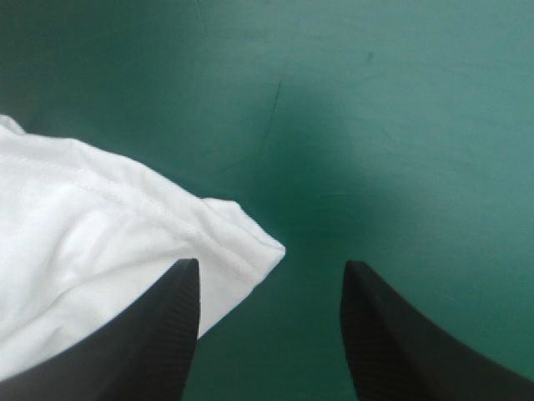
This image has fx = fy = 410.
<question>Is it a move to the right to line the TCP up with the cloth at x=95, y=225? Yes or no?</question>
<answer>no</answer>
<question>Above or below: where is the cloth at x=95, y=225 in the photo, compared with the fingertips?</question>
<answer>above</answer>
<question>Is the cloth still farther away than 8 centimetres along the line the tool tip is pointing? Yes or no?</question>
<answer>no</answer>
